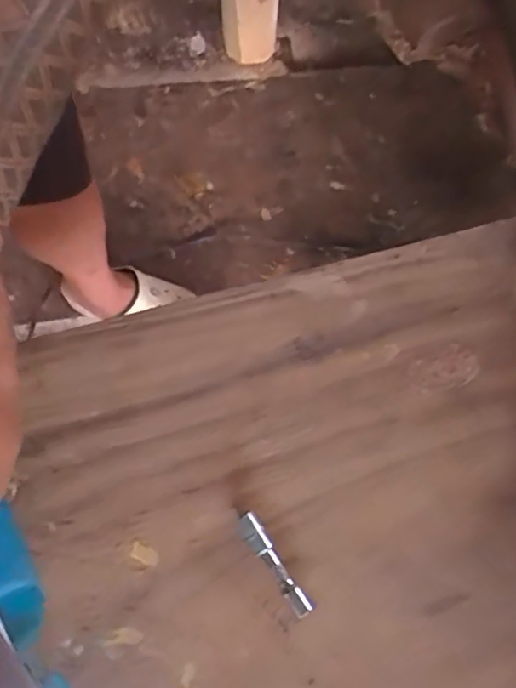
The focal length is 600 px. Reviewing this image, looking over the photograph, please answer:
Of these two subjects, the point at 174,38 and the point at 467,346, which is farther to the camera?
the point at 174,38

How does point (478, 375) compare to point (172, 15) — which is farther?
point (172, 15)

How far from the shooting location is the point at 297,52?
4.039 feet

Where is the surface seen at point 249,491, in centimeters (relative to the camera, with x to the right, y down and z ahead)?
(-0.5, 8.3, 33.5)

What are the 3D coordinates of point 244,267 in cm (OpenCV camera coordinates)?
(-2.3, -13.8, 109.8)

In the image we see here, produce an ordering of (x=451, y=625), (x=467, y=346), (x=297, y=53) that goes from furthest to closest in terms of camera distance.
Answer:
1. (x=297, y=53)
2. (x=467, y=346)
3. (x=451, y=625)

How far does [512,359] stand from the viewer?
1.187 ft

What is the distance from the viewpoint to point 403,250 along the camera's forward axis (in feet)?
1.246

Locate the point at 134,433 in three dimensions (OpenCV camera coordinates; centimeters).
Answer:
(-7.0, 5.1, 34.2)

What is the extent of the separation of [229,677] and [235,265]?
2.832 ft

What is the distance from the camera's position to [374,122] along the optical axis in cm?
125.6

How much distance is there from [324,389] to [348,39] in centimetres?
115.4

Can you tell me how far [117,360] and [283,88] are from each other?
3.190ft

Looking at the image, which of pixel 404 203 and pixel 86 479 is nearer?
pixel 86 479

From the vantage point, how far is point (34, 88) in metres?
0.312

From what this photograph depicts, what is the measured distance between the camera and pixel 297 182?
1.129 meters

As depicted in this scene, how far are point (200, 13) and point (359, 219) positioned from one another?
1.836 feet

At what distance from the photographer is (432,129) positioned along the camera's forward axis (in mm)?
1116

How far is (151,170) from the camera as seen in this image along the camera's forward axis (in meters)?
1.164

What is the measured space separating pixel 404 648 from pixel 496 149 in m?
0.822

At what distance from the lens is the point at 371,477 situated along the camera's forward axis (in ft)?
1.128

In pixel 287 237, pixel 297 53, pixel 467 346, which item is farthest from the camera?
pixel 297 53

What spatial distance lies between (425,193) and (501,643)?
924mm
